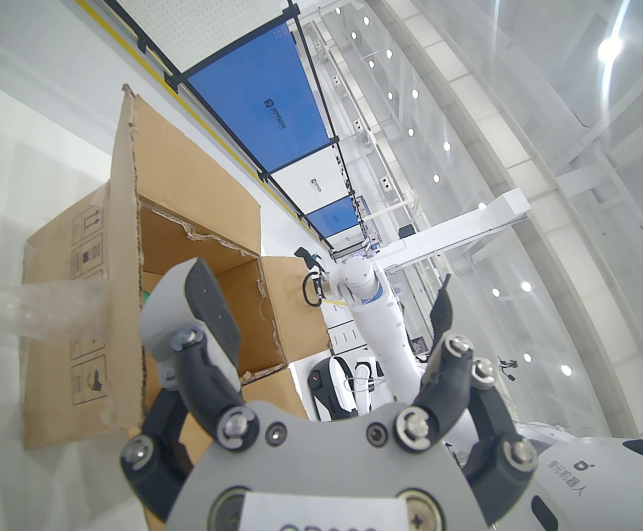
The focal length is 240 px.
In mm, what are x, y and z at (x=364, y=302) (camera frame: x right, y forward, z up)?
(83, 540, -84)

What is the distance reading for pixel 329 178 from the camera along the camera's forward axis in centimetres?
362.3

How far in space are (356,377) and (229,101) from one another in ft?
9.374

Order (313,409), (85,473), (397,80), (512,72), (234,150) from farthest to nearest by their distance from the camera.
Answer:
1. (397,80)
2. (512,72)
3. (234,150)
4. (313,409)
5. (85,473)

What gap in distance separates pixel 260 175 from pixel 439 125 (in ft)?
14.976

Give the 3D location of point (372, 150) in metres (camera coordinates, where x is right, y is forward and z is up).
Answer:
(1.207, 6.462, 3.132)

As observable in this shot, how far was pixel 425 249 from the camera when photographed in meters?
5.269

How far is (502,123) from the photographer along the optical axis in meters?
4.256

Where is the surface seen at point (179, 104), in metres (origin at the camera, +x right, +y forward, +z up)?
(-1.222, 1.881, 1.320)

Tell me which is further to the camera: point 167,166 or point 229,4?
point 229,4

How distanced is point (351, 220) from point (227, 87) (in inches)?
131.32

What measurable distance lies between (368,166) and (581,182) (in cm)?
434.2

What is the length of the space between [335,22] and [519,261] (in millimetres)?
7706

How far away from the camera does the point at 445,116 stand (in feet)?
16.593

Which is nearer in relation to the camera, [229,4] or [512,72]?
[229,4]

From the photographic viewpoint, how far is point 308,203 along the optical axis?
13.408 feet

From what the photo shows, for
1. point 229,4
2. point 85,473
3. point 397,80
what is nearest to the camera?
point 85,473

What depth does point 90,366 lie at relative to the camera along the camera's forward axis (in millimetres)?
186

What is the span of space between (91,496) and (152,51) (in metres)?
2.553

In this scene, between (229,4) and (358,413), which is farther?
(358,413)

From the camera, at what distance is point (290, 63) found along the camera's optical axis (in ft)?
6.591

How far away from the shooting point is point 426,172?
20.662 feet

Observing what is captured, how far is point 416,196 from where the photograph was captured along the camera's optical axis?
21.021ft
